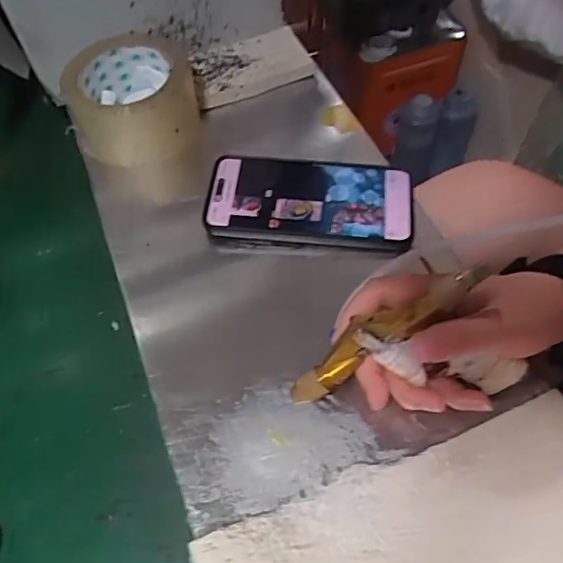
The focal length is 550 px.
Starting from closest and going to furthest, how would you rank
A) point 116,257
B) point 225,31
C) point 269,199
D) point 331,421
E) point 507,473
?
point 507,473 → point 331,421 → point 269,199 → point 225,31 → point 116,257

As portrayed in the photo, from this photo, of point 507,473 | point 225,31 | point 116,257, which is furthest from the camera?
point 116,257

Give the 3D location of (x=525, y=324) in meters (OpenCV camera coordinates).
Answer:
(0.132, 0.023, 0.297)

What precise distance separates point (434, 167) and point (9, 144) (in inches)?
32.40

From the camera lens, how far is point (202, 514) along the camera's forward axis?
326 millimetres

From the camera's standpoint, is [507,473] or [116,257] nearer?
[507,473]

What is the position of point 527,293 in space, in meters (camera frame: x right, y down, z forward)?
(0.144, 0.007, 0.320)

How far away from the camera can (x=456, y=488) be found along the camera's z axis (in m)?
0.313

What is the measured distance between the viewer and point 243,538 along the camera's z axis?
30.7cm

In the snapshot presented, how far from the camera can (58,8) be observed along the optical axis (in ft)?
1.447

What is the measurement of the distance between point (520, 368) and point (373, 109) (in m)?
0.832

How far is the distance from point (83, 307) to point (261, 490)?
0.201 meters

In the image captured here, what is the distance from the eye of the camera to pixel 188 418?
356 millimetres

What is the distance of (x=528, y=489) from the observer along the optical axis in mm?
310

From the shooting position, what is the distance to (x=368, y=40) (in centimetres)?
99.8

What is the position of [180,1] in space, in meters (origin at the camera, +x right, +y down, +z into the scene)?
(-0.087, -0.239, 0.465)

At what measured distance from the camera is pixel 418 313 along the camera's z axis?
1.004 feet

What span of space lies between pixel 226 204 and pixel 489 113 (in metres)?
0.804

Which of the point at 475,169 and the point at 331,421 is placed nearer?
the point at 331,421

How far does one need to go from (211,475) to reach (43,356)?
0.537ft

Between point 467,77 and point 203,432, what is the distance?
96.4cm

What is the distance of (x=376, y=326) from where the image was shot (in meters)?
0.310
